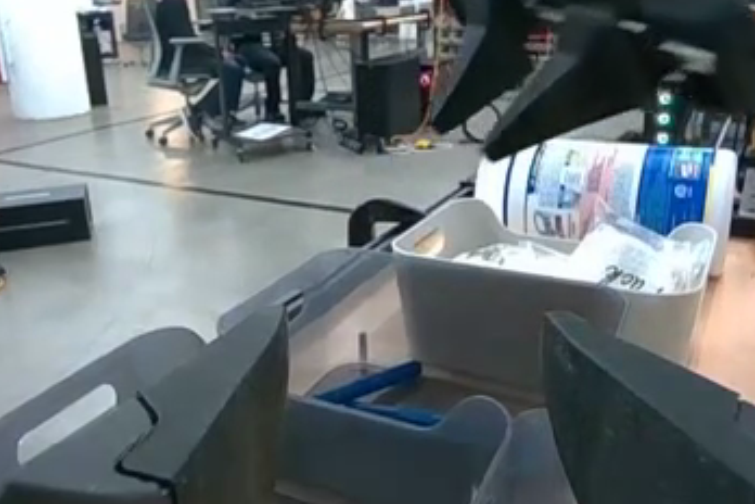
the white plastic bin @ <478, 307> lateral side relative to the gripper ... Right
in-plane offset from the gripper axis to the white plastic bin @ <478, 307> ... Right: 56 mm, down: 115 mm
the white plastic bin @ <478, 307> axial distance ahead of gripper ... 233 mm
